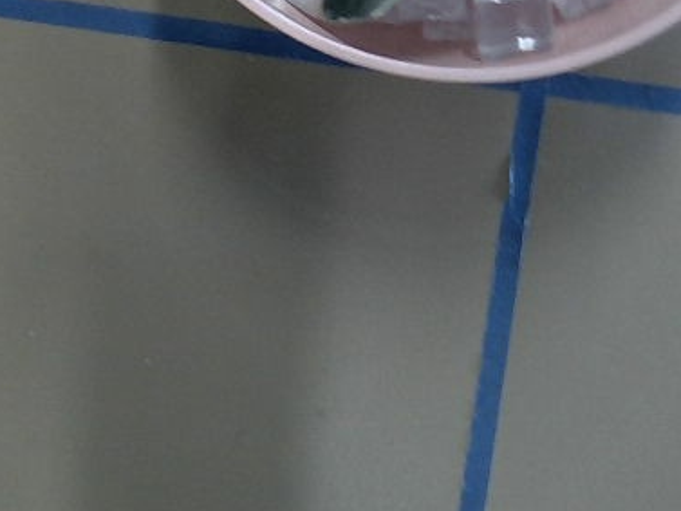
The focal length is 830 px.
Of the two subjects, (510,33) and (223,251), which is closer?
(510,33)

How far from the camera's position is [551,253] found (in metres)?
0.321

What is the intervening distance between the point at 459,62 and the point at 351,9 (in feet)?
0.125

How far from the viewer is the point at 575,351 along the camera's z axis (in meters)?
0.323

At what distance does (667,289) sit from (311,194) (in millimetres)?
142

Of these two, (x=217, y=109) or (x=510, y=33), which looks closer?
(x=510, y=33)

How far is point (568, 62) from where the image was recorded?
226 mm

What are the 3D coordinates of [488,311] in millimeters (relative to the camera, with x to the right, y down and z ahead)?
(57, 22, 324)

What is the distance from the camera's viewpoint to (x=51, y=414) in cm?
33.6

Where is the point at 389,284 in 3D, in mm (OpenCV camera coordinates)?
(19, 11, 325)

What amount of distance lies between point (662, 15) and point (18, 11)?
0.238m

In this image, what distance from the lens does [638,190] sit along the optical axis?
31.7 cm

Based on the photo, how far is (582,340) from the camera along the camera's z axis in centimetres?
32.3

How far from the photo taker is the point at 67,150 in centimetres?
32.8

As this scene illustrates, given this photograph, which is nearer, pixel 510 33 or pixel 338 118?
pixel 510 33

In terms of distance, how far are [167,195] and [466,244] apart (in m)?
0.118

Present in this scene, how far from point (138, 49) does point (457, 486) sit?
211 mm

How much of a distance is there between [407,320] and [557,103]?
4.01 inches

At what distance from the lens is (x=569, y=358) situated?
324mm

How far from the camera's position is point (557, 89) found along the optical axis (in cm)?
31.7

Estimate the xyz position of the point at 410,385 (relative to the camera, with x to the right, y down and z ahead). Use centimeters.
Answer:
(2.7, 5.0, 32.8)
